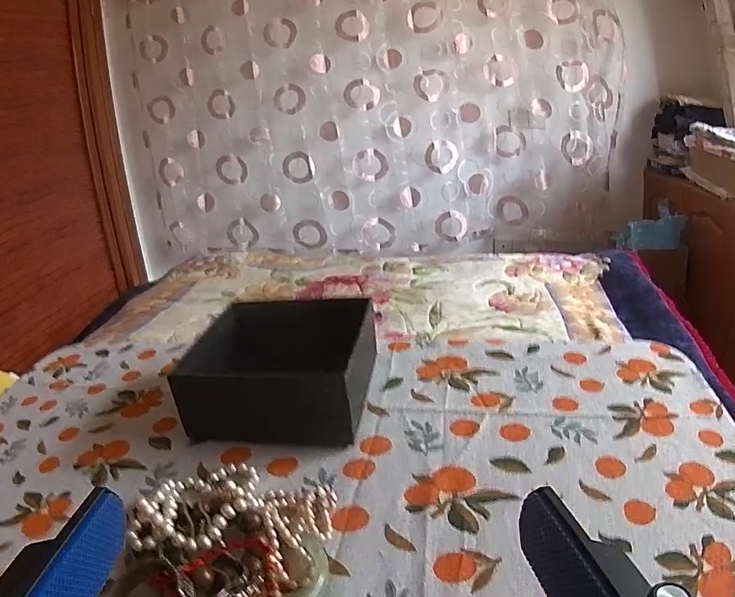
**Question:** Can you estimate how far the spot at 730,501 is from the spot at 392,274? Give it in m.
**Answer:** Straight line: 1.200 m.

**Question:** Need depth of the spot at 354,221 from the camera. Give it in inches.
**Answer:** Maybe 89.0 in.

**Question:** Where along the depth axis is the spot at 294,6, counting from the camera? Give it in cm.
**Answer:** It's about 189.3 cm away.

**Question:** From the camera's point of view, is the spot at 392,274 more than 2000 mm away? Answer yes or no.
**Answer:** No.

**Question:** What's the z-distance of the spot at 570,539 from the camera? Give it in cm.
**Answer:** I'd say 8.1 cm.

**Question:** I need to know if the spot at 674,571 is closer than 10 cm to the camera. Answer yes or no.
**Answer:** No.

